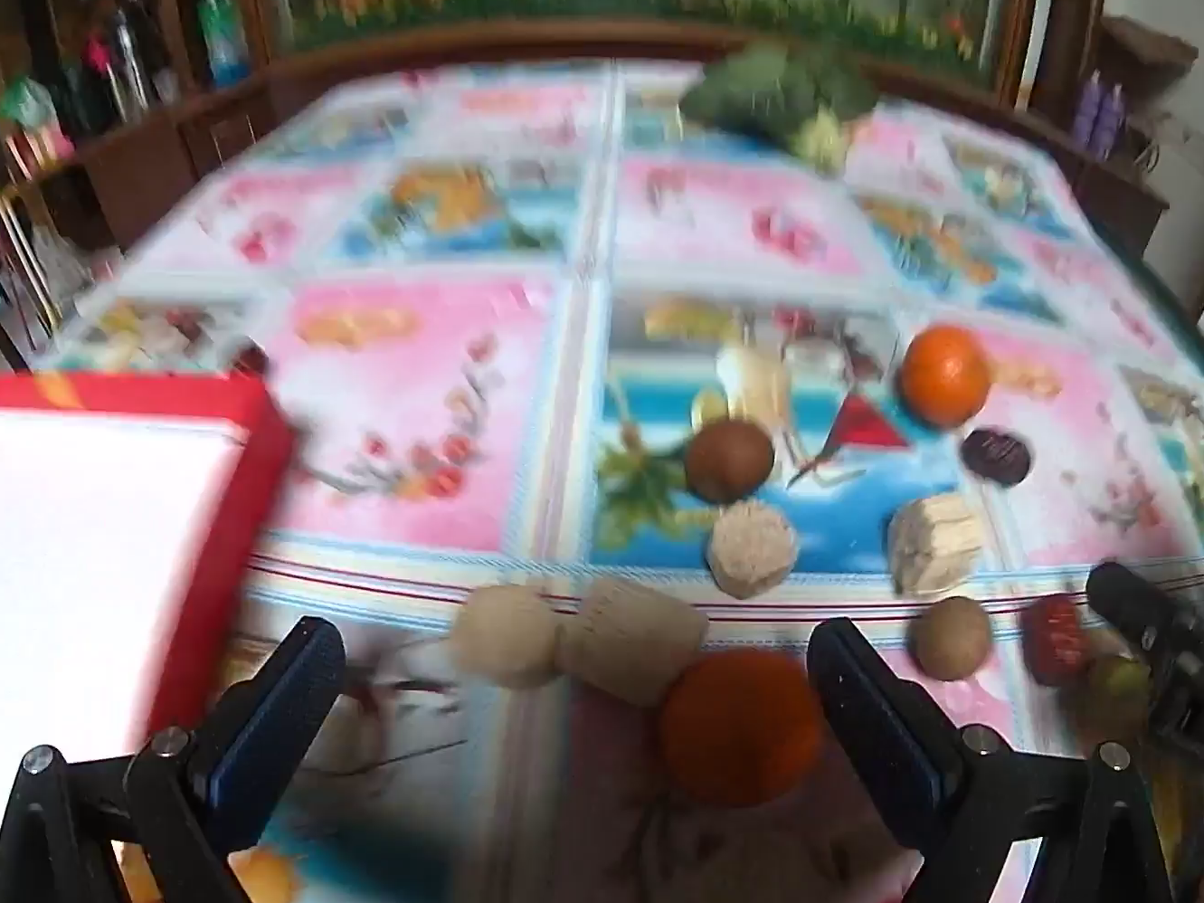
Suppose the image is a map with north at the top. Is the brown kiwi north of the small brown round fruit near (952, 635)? yes
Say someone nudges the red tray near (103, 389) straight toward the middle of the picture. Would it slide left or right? right
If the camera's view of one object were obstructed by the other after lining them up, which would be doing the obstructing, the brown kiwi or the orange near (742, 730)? the orange
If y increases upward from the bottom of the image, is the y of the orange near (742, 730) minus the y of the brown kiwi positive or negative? negative
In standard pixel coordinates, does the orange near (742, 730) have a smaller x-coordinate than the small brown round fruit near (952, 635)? yes
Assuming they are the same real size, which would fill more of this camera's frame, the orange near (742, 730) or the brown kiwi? the orange
